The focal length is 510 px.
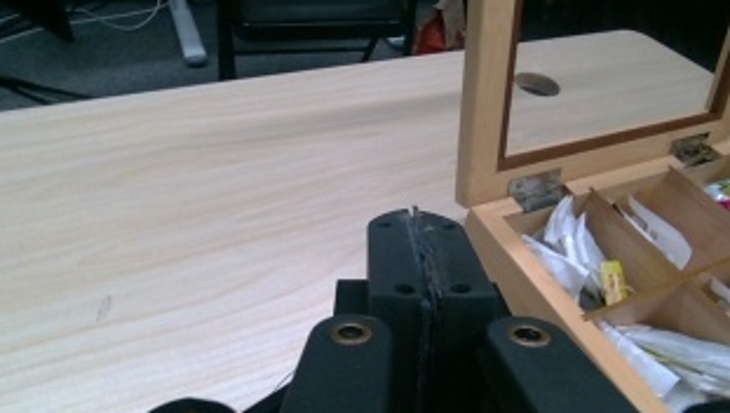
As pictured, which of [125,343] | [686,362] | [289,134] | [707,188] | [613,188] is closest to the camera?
[686,362]

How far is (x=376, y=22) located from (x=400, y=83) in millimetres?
718

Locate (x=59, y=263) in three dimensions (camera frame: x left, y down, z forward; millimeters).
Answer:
(184, 35, 305)

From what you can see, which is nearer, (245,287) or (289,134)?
(245,287)

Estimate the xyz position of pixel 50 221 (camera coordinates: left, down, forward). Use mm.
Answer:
(203, 10, 328)

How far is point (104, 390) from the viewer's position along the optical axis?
252mm

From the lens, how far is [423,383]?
0.266 ft

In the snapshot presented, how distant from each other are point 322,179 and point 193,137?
11.2 cm

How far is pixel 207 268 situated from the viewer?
316 millimetres

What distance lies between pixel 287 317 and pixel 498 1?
0.656 ft

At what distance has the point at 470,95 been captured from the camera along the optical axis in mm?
253

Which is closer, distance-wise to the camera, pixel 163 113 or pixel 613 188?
pixel 613 188

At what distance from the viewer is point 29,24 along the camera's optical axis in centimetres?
176.4

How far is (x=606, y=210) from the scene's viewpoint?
0.946 feet

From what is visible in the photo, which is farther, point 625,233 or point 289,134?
point 289,134

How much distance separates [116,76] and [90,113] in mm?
1371

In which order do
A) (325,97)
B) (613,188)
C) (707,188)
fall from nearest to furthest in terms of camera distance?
(613,188) → (707,188) → (325,97)

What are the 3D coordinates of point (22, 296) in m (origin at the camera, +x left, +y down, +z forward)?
(0.194, 0.051, 0.286)

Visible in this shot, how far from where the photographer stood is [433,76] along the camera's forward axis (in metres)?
0.53

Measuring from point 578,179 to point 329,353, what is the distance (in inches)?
10.74

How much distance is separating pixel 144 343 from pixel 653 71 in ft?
1.14

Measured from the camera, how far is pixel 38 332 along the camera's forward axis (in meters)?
0.27

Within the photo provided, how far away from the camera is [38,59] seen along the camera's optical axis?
164.1 centimetres
